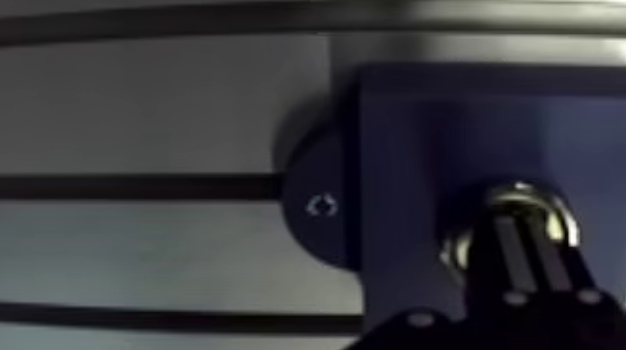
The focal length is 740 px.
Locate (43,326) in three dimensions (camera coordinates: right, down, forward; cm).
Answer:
(-9.6, 5.3, 24.4)

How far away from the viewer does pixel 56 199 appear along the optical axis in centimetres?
22.1

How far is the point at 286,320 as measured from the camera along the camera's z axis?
239 mm

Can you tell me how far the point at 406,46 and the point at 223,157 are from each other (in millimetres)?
60

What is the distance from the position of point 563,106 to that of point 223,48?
8.9 centimetres

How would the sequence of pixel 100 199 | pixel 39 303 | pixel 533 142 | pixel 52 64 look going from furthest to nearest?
pixel 39 303, pixel 100 199, pixel 52 64, pixel 533 142

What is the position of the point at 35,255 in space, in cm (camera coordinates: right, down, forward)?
(-9.2, 2.6, 23.0)

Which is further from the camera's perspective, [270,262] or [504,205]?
[270,262]

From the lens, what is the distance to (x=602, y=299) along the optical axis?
13.1 cm

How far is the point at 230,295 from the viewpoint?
0.23m

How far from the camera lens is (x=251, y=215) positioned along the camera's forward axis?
21.6 centimetres

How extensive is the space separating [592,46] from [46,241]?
175 millimetres

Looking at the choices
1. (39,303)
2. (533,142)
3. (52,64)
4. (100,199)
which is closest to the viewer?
(533,142)

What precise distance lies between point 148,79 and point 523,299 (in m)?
0.12

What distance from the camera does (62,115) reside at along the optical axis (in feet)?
0.68

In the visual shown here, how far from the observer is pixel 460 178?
0.580 ft

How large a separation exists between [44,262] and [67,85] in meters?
0.06

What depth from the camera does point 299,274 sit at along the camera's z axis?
0.734ft

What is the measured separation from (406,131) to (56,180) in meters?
0.12

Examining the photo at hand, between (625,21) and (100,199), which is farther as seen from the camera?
(100,199)

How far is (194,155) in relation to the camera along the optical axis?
0.682ft

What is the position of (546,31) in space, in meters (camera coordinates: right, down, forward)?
(0.062, -0.039, 0.188)
